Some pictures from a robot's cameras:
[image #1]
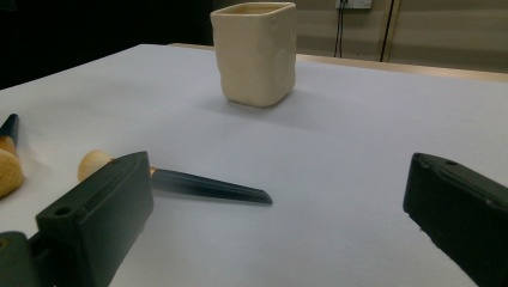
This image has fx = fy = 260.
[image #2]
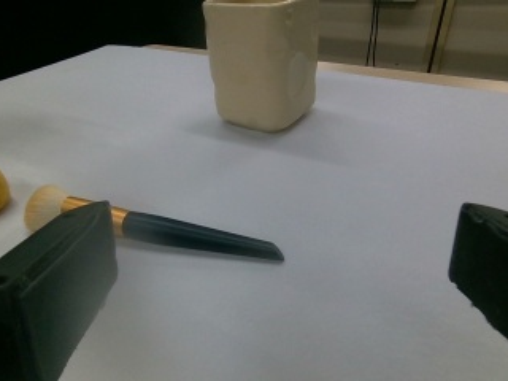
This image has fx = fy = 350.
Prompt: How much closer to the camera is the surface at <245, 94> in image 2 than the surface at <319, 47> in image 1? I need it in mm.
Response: 1203 mm

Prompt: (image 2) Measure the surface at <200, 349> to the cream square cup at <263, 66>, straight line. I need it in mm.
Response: 214 mm

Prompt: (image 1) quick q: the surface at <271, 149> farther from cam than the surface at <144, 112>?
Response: No

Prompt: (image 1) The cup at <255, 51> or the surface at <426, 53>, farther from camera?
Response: The surface at <426, 53>

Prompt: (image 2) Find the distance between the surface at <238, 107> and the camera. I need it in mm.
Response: 316 mm

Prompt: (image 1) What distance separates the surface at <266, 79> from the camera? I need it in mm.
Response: 298 mm

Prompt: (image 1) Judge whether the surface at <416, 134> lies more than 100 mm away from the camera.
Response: Yes

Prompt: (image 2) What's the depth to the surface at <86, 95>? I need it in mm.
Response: 436 mm

